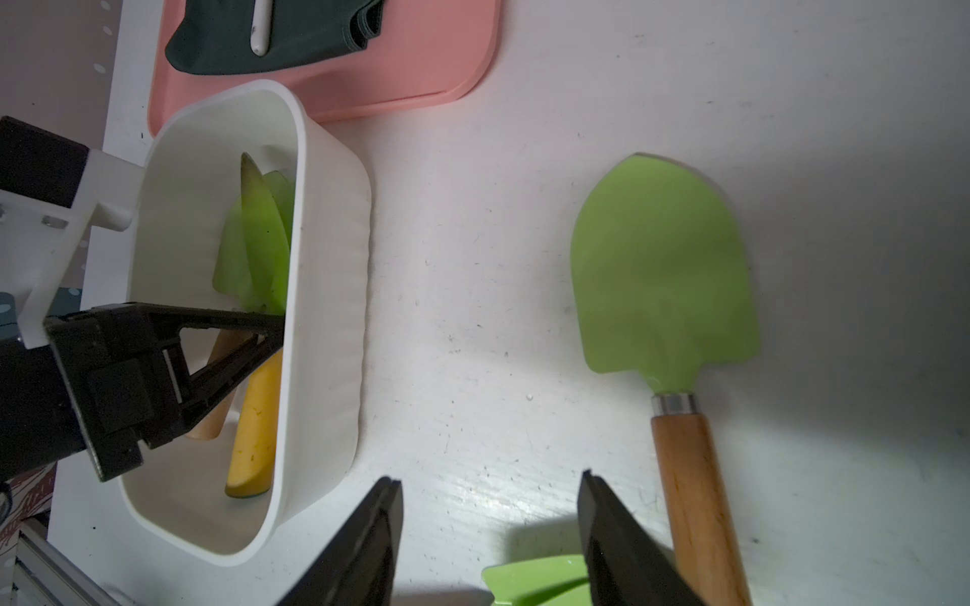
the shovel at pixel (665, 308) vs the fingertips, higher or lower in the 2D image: higher
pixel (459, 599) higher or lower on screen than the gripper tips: lower
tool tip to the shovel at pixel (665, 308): 117 millimeters
